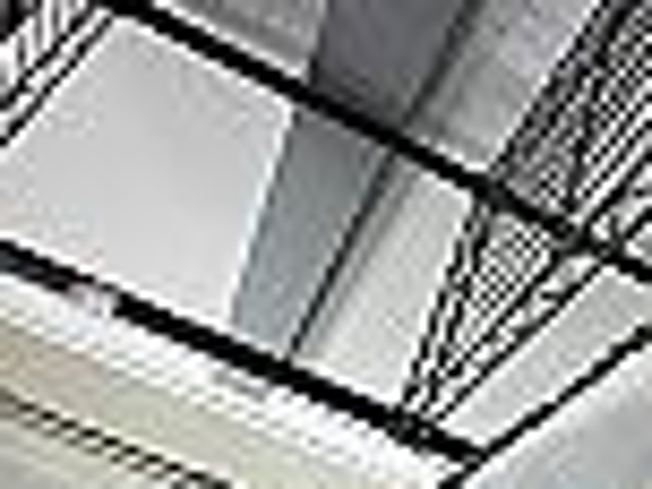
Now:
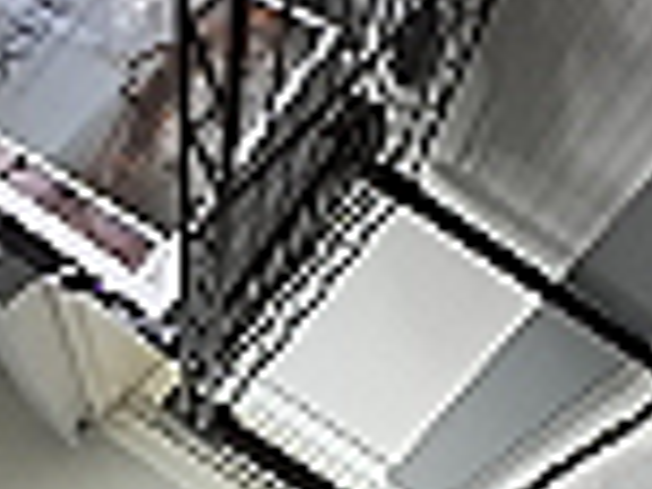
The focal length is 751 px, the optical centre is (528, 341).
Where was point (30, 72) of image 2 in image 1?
out of view
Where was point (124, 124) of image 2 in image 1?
out of view
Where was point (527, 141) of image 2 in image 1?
out of view
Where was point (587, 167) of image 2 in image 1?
out of view
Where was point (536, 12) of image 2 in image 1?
out of view
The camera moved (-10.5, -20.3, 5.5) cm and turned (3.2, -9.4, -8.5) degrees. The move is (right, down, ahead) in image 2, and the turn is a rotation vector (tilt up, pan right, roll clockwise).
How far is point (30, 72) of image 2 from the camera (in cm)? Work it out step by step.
Match in image 1: out of view, so can't triangulate
Estimated depth ≈ 48.9 cm
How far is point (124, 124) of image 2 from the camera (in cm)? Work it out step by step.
Match in image 1: out of view, so can't triangulate
Estimated depth ≈ 46.6 cm
